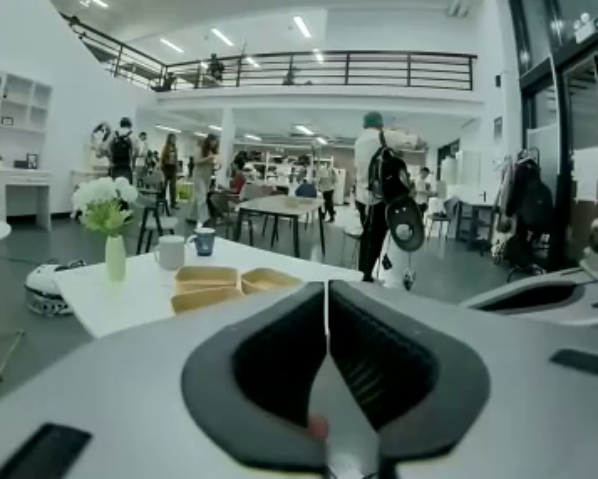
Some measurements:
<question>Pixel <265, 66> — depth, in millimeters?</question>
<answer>About 4505 millimeters.</answer>
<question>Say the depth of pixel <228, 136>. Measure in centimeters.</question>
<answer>About 484.1 centimeters.</answer>
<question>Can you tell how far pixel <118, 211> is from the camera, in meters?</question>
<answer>About 0.606 meters.</answer>
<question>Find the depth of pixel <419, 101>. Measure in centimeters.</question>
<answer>About 380.9 centimeters.</answer>
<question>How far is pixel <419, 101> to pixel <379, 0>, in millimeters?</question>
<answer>About 2253 millimeters.</answer>
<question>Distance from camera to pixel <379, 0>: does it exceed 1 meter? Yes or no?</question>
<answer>Yes.</answer>
